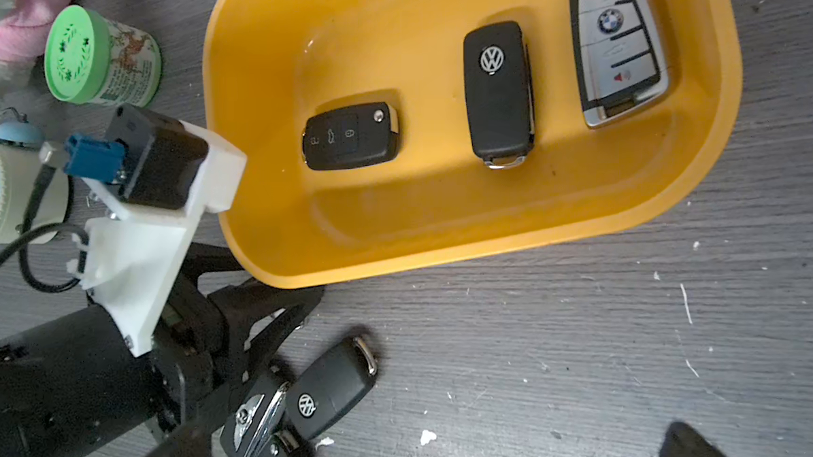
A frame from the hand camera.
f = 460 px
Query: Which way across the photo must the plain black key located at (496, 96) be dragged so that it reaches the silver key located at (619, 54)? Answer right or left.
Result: right
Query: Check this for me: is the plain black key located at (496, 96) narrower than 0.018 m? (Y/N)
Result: N
